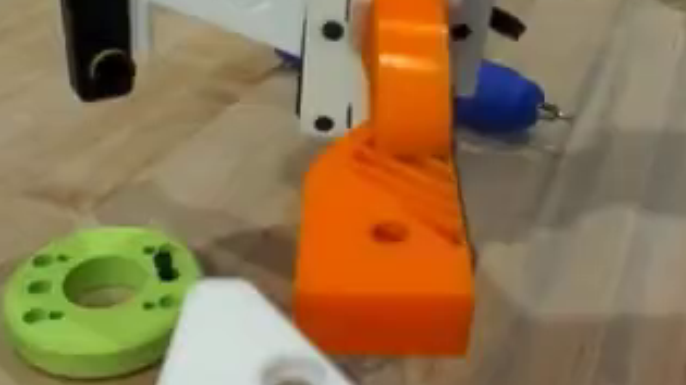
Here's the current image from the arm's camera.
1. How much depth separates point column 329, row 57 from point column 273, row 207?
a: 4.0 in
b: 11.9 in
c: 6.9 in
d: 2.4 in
c
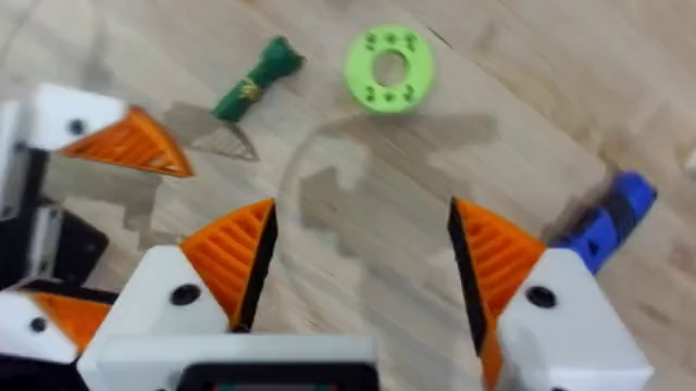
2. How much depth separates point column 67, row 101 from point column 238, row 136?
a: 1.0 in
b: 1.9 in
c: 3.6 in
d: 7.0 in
d
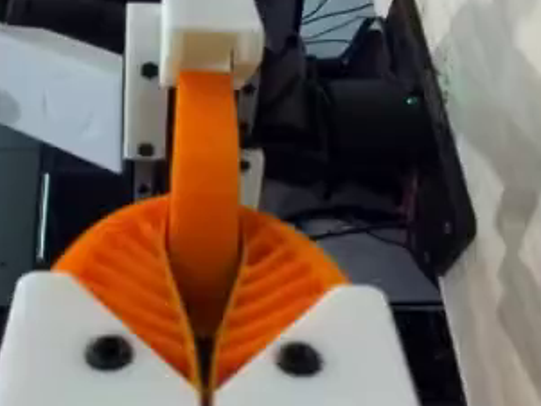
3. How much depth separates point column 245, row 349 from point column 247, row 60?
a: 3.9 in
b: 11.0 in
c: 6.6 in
a
